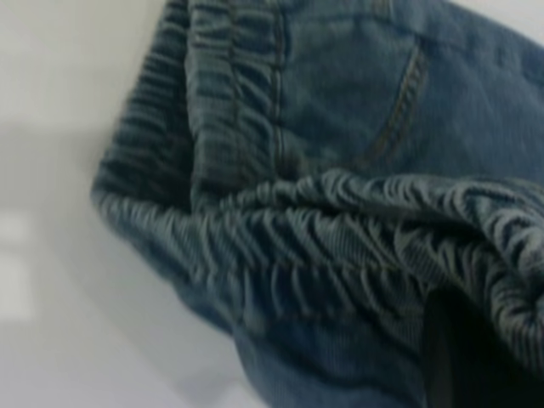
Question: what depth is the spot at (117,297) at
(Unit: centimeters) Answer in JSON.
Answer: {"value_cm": 19.2}

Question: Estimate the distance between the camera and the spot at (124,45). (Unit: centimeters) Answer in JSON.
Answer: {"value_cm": 20.3}

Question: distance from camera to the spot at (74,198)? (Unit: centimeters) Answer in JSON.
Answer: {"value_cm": 18.8}

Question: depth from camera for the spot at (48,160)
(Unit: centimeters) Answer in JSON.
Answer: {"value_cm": 18.5}

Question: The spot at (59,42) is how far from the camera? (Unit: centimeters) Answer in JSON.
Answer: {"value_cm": 19.1}

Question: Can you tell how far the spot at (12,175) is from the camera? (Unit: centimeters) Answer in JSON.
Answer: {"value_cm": 17.9}

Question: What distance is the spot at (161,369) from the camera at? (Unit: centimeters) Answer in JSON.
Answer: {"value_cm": 19.7}

